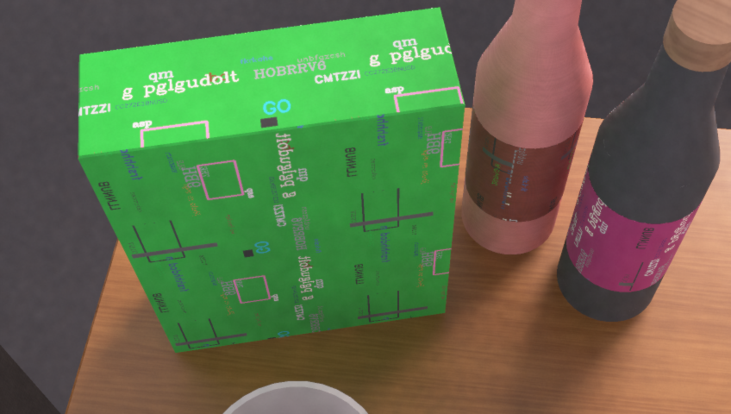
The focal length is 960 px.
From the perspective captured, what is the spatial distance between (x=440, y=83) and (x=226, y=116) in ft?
0.302

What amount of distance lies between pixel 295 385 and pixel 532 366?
0.160m

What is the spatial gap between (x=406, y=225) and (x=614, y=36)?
1477 millimetres

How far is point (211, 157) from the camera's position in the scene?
410 mm

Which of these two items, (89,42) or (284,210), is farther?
(89,42)

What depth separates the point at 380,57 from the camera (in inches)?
16.54

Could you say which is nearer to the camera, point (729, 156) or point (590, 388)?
point (590, 388)

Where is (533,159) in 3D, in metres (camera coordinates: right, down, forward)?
(0.089, -0.025, 0.511)

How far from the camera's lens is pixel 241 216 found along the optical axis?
0.454 metres

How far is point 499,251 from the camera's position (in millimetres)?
599

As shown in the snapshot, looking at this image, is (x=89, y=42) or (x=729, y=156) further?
(x=89, y=42)

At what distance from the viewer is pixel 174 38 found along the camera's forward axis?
1.878 meters

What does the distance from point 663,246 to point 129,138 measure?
0.275m

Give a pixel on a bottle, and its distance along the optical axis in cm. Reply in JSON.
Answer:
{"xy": [649, 170], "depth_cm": 44.9}

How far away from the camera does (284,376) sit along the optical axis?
562 millimetres

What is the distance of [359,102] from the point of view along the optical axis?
0.408 metres

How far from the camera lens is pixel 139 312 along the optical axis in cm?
58.6

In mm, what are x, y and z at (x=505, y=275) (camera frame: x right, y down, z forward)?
(86, 42, 592)
